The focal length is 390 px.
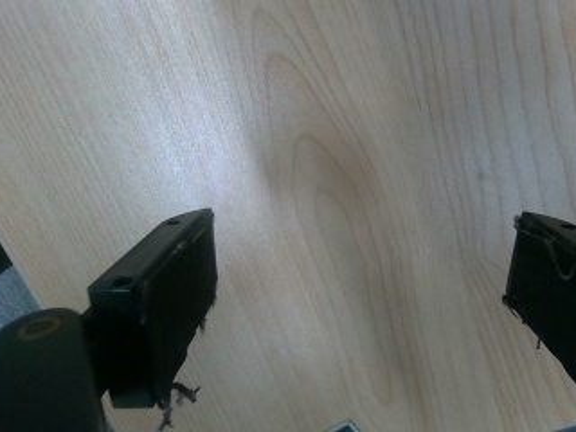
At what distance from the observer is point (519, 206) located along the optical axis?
5.79 inches

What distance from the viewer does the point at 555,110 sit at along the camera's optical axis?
0.136 m

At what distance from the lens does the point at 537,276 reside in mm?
84

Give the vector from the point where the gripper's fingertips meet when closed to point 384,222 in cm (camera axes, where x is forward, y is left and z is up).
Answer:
(4.0, -1.9, 0.4)

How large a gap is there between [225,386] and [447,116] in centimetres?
14.5

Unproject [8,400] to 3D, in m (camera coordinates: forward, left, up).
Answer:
(0.051, 0.034, -0.023)

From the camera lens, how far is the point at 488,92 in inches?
5.35

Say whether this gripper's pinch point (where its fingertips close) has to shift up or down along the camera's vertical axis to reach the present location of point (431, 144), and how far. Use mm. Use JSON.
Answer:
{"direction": "up", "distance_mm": 33}

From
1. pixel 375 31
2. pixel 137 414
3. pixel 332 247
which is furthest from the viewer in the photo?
pixel 137 414

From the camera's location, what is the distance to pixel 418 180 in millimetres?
146

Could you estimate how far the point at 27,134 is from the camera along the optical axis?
0.149m

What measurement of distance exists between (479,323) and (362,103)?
105 millimetres

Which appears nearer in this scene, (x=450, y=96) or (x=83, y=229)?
(x=450, y=96)

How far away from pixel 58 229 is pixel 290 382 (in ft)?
0.373

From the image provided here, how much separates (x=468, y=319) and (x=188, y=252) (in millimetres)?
129

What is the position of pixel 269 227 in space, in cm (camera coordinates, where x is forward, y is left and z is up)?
(15.4, 0.7, -0.5)

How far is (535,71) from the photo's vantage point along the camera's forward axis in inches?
5.23

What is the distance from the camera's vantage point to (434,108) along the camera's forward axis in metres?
0.139

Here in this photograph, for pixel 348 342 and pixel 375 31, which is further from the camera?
pixel 348 342

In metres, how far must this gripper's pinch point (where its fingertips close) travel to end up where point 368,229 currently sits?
0.043

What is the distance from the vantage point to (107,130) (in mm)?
147

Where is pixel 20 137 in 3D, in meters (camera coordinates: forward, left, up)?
(0.150, 0.096, 0.028)

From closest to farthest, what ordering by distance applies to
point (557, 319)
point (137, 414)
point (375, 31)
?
1. point (557, 319)
2. point (375, 31)
3. point (137, 414)

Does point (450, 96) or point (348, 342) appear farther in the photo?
point (348, 342)

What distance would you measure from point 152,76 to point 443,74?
10.3cm

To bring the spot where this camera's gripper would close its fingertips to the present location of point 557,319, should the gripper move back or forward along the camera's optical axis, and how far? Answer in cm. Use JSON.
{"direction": "back", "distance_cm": 3.4}
